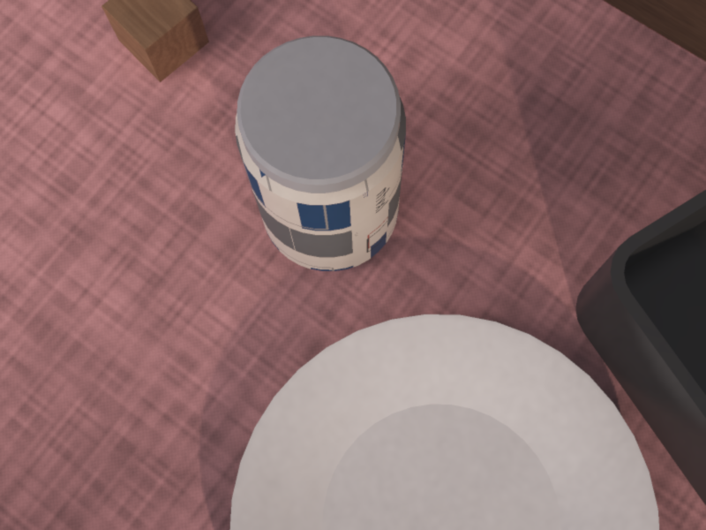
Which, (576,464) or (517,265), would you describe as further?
(517,265)

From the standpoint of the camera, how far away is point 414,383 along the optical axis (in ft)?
1.72

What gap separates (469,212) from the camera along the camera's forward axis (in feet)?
1.84

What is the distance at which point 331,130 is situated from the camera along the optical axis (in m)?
0.42

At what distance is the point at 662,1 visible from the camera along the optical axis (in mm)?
1001

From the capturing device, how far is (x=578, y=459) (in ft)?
1.67

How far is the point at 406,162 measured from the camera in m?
0.57

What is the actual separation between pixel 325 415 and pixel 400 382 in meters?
0.05

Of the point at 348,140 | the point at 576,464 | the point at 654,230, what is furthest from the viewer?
the point at 576,464

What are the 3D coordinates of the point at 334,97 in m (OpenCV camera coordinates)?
(-0.009, -0.080, 0.428)

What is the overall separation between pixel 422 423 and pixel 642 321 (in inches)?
5.50

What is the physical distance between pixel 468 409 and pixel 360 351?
72 millimetres

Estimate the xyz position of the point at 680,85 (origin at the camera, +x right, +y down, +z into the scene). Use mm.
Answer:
(213, -117, 584)

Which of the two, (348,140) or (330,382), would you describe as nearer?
(348,140)

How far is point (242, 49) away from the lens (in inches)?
23.47

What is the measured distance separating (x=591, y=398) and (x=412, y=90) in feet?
0.74

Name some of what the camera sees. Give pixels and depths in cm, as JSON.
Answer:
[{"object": "jar", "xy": [323, 149], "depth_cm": 42.0}]

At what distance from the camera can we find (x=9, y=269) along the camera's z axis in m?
0.56
